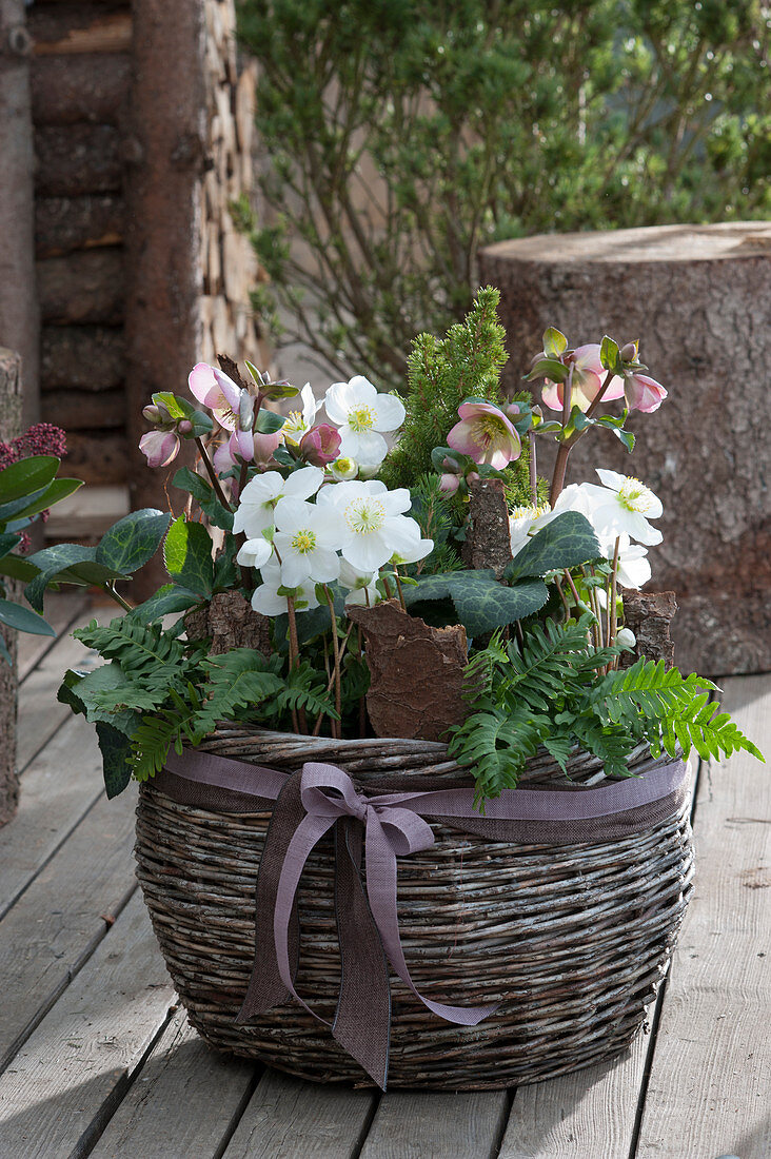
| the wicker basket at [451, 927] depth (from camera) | 1.442 meters |
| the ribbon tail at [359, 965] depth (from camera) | 1.453 meters |
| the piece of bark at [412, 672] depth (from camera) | 1.437 meters |
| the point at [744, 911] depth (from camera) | 1.870 meters |
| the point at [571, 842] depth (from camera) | 1.460 meters |
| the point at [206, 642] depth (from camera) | 1.565 meters |
